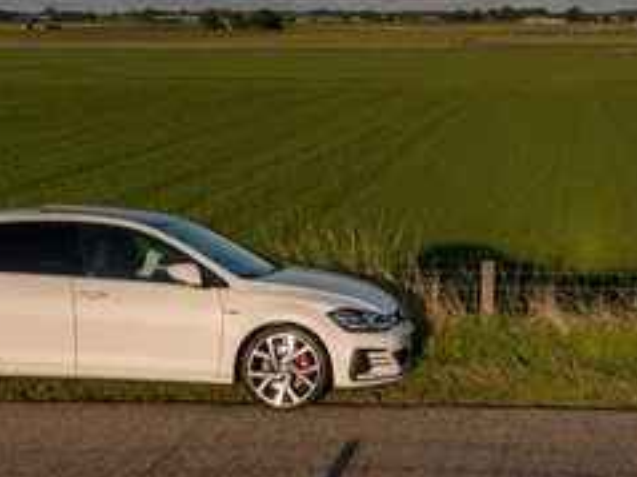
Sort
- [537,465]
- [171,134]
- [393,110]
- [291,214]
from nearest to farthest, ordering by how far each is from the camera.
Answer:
[537,465]
[291,214]
[171,134]
[393,110]

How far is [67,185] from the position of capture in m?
31.6

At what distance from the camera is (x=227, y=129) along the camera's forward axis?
48105mm

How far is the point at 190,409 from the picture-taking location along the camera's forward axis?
32.4 feet

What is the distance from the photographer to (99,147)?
135ft

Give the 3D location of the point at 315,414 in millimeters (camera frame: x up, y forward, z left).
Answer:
(-1424, 9706, 17)

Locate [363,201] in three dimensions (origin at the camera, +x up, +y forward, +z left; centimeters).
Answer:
(92, 2944, -112)

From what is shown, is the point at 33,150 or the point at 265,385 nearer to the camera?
the point at 265,385

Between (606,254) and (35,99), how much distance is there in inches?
1823

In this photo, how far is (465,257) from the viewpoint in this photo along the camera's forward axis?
878 inches

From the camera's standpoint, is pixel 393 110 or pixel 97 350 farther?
pixel 393 110

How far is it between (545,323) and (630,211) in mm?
16758

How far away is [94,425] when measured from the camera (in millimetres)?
9473

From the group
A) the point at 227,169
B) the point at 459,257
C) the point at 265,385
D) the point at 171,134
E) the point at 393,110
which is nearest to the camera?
the point at 265,385

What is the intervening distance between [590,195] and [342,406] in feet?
71.2

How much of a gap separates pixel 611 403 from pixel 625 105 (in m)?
53.7

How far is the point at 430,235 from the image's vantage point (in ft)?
80.9

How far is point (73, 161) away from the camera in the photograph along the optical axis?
3704 cm

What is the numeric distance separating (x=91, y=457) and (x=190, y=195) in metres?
21.3

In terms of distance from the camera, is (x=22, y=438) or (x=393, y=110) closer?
(x=22, y=438)

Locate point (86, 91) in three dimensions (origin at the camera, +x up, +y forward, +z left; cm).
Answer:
(840, 6998, 1321)

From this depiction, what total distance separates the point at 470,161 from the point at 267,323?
28.7m

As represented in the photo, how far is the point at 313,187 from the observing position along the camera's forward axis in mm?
31609
